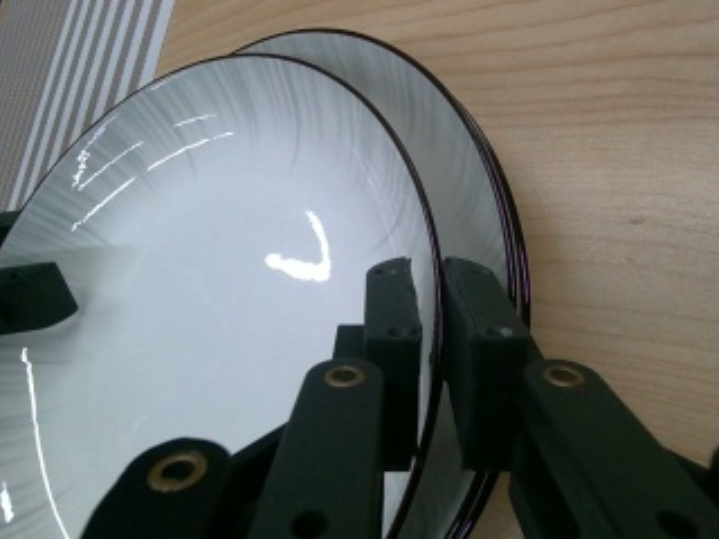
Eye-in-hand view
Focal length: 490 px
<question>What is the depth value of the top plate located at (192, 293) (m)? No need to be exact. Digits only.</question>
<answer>0.19</answer>
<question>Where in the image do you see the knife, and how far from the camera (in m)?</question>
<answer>Not found.</answer>
